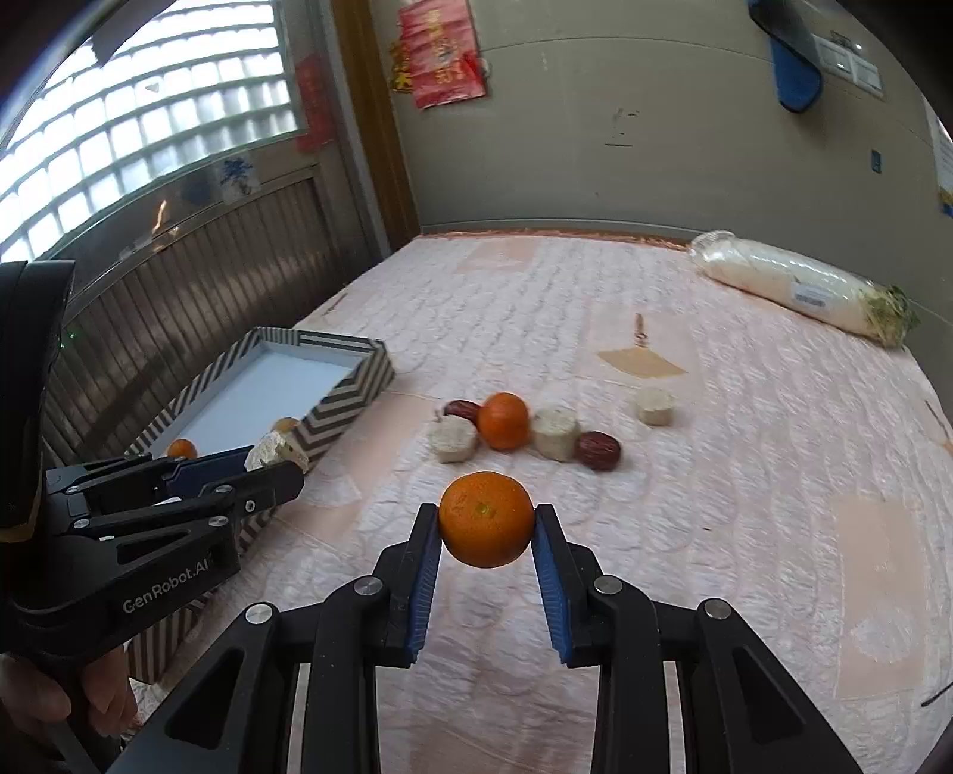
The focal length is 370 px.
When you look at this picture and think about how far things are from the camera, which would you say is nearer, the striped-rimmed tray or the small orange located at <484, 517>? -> The small orange.
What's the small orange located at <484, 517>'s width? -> About 3.0 cm.
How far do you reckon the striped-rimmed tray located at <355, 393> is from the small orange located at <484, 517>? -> About 19.2 cm.
